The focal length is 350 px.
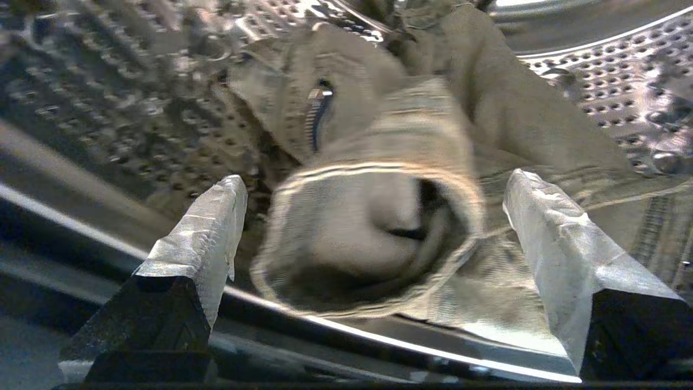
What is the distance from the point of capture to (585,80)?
13.47 inches
